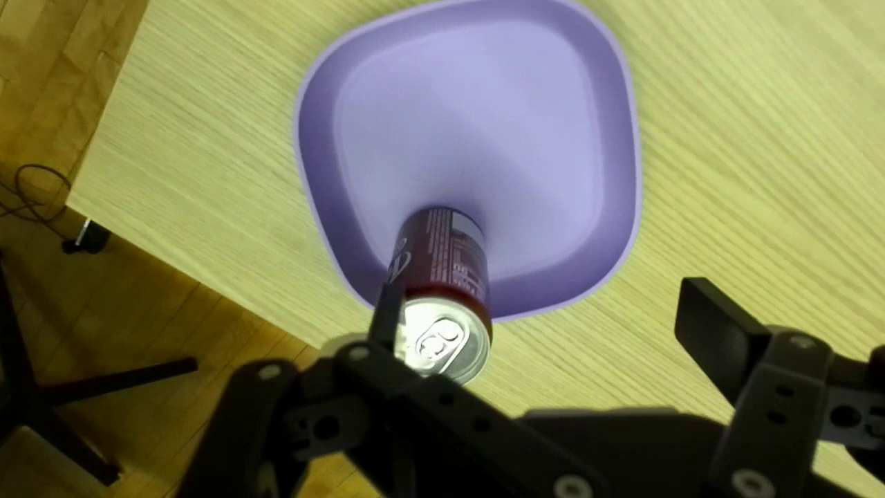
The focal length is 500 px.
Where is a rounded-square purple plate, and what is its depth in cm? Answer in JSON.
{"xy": [477, 104], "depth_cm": 28.9}
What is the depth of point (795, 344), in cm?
11.1
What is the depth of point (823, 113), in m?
0.288
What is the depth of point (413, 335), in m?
0.232
